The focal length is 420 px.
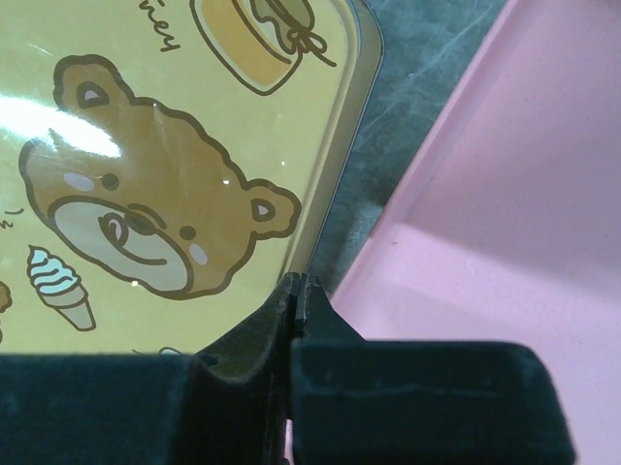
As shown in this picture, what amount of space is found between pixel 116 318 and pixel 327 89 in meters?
0.137

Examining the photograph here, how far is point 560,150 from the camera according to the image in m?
0.151

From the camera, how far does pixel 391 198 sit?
0.596ft

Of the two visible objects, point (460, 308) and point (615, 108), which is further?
point (460, 308)

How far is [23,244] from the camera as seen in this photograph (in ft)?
0.593

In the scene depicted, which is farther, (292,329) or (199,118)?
(199,118)

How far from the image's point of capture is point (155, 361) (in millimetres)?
34

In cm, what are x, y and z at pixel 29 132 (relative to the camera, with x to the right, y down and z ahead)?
(-11.0, -3.9, 16.5)

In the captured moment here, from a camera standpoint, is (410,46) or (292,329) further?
(410,46)

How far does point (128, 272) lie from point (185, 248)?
0.093 ft

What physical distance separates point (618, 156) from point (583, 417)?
0.116 meters

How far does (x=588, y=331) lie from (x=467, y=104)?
0.346 ft

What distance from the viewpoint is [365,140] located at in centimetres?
17.9

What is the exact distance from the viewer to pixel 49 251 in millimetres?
182

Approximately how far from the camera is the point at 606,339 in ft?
0.550

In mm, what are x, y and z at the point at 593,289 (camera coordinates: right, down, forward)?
(112, 22, 163)

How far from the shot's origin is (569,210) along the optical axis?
0.515ft
